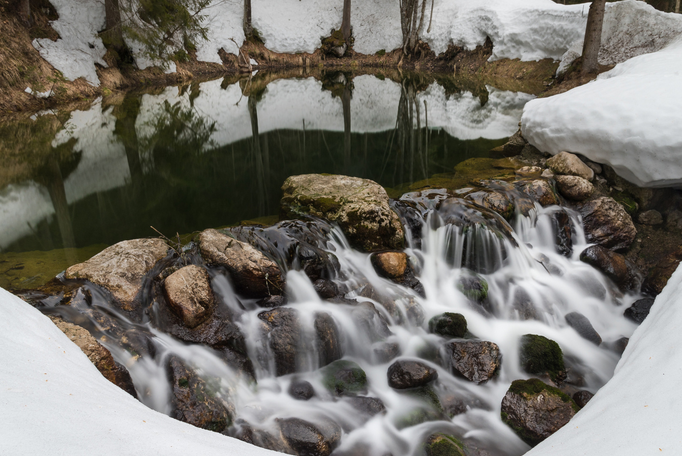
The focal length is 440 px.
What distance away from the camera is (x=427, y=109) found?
544 inches

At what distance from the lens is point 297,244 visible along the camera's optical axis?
4.95 meters

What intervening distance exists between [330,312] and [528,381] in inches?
74.5

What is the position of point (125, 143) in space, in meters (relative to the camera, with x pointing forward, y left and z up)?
(9.73, 4.79, 1.89)

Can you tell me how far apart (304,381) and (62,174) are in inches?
258

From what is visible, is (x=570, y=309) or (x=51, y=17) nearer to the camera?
(x=570, y=309)

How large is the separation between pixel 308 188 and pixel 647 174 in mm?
4566

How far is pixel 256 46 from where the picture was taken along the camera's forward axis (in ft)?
80.4

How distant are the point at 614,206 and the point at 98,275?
20.8ft

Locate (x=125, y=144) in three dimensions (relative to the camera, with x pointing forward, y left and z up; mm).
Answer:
(9621, 4734, 1831)

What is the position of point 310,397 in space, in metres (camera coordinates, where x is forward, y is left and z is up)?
(3.75, 0.26, -1.45)

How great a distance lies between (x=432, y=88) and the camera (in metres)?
18.1

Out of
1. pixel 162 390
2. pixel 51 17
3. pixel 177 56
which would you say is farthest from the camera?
pixel 177 56

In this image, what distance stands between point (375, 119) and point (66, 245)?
9059 millimetres

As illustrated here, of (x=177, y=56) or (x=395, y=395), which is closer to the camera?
(x=395, y=395)

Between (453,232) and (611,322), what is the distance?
198cm

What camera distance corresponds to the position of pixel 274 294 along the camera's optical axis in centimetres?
446

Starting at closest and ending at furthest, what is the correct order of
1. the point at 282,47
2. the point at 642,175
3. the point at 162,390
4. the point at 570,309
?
the point at 162,390 → the point at 570,309 → the point at 642,175 → the point at 282,47

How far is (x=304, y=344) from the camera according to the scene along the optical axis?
13.4 ft

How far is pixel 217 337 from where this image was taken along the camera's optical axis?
155 inches

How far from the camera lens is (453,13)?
2394 cm

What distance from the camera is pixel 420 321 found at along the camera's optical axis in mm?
4618

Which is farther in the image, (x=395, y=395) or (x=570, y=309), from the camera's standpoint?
(x=570, y=309)
